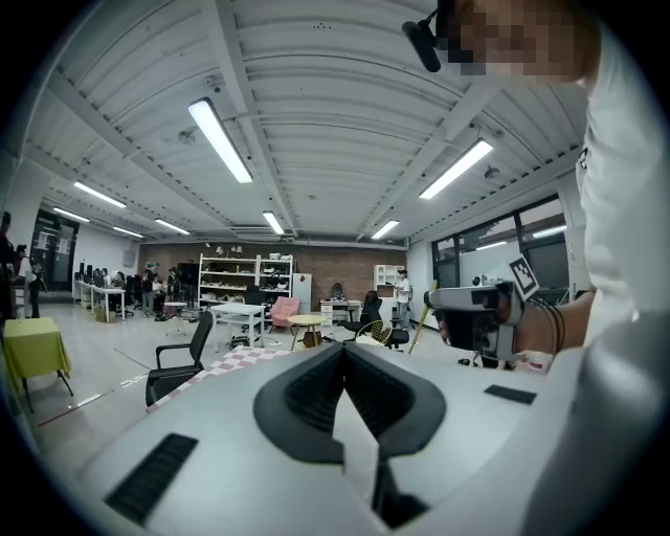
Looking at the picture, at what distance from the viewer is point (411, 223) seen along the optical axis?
13.191ft

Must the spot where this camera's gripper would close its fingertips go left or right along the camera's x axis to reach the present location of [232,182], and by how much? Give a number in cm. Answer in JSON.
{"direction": "left", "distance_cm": 184.2}

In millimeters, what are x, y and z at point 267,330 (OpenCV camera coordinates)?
(-1755, 1551, 3610)

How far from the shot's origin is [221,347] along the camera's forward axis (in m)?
2.342

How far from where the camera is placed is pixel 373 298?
274.2cm

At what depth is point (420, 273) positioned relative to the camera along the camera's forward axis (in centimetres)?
464.5

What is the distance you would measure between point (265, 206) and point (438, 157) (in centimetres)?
339.0

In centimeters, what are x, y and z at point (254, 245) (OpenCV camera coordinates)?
(-271.7, -74.2, 481.3)

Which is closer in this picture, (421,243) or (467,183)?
(467,183)

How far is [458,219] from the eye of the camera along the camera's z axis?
3121 mm

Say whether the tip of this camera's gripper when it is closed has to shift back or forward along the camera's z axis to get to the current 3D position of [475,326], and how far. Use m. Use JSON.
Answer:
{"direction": "forward", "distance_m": 0.087}

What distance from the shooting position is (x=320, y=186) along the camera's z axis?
256.8 cm

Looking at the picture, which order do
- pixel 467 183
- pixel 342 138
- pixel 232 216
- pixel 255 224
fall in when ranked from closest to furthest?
1. pixel 342 138
2. pixel 467 183
3. pixel 232 216
4. pixel 255 224

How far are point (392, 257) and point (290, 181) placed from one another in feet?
13.332

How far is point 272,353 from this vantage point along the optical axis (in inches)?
38.29

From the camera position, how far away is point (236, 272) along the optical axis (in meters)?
4.288

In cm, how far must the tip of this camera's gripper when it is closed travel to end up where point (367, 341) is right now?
222.0

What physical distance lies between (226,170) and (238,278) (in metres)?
3.445

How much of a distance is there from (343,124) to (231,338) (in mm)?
3767

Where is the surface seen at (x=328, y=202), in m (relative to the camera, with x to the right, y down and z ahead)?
(-0.204, -1.360, 3.136)

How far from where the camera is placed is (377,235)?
392.0 centimetres

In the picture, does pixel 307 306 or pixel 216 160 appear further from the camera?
pixel 307 306

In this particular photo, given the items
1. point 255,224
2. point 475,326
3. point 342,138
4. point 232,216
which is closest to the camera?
point 475,326

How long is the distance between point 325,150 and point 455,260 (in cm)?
392.3

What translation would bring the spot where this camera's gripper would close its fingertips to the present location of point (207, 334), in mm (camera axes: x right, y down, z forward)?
(-889, 396, 739)

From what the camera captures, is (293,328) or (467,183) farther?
(293,328)

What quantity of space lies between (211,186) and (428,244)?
18.384 feet
